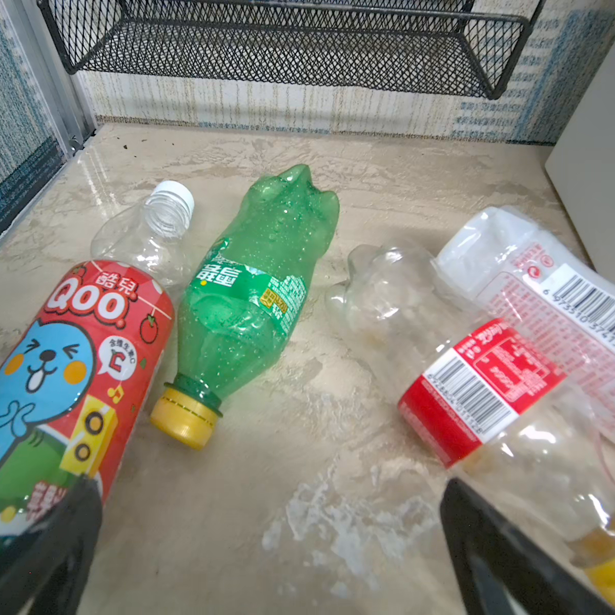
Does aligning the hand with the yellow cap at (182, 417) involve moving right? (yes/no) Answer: No.
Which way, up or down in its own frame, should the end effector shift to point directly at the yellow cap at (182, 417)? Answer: down
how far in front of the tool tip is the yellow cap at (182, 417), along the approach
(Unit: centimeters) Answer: 5.2
